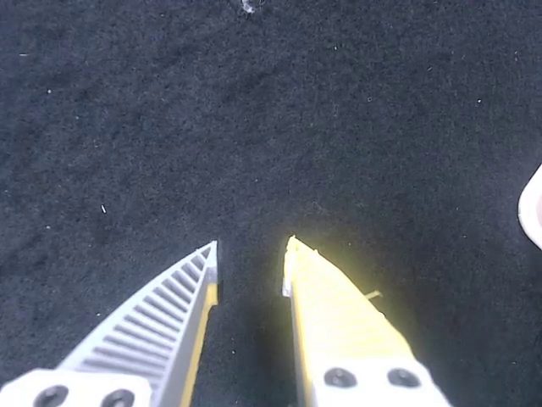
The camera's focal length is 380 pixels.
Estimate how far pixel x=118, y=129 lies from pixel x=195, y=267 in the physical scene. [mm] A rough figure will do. About 85 millimeters
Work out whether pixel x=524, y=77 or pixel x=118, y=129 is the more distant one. Pixel x=524, y=77
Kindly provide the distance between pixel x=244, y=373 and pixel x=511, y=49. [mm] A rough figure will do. About 215 millimeters
